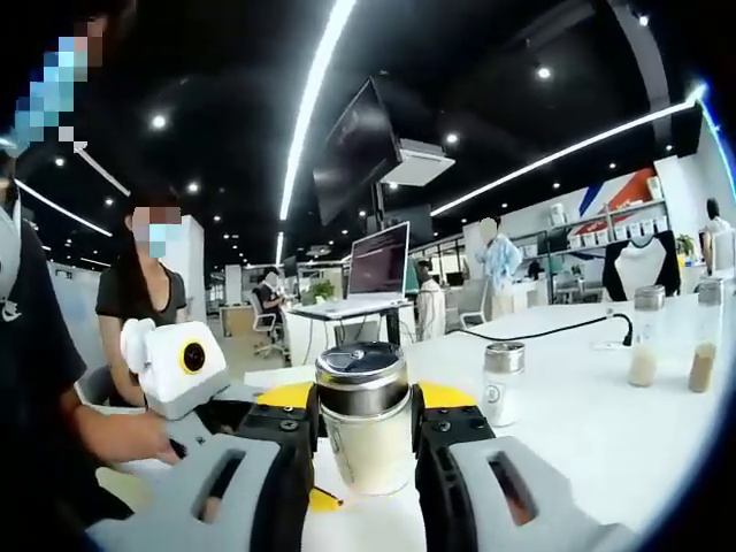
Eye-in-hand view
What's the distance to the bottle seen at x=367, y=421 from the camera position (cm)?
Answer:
~9.2 cm
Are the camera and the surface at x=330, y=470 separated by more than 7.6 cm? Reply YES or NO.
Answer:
YES
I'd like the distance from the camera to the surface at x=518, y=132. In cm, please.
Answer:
~261.3 cm
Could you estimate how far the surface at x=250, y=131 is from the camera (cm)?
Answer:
~244.7 cm
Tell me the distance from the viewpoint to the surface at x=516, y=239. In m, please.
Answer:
~4.812 m
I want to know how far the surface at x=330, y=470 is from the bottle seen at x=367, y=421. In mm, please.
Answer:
~136 mm
